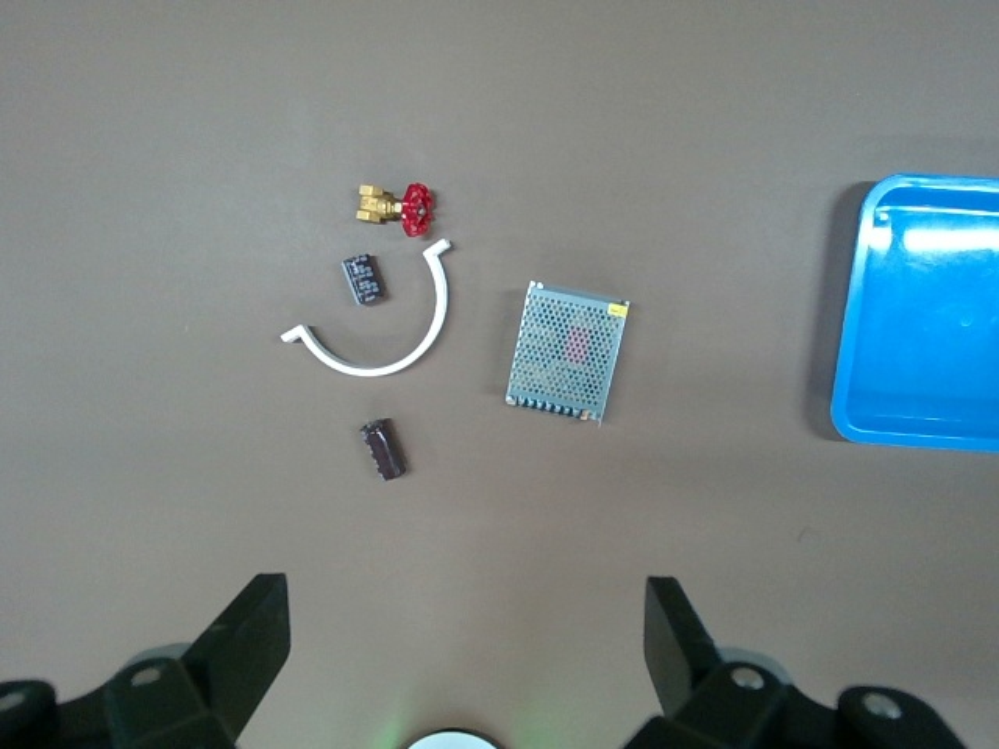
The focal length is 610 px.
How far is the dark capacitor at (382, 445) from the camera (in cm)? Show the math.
Actual span ≈ 6.4 cm
Edge pixels: (374, 422), (394, 478)
Span in the image = √((394 - 374)² + (478 - 422)²) = 59 px
Distance = focal length × actual span / span in the image = 610 × 6.4 / 59 = 66.2 cm
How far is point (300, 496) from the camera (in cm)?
67.3
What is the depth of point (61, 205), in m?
0.63
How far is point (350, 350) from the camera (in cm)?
64.5
